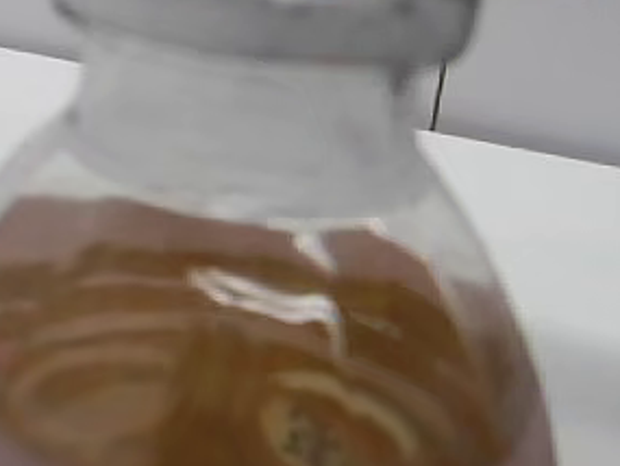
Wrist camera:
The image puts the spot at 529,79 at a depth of 607 millimetres.
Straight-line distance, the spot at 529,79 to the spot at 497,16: 39 millimetres.
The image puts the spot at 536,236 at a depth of 499 millimetres.
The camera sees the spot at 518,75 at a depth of 608 millimetres.
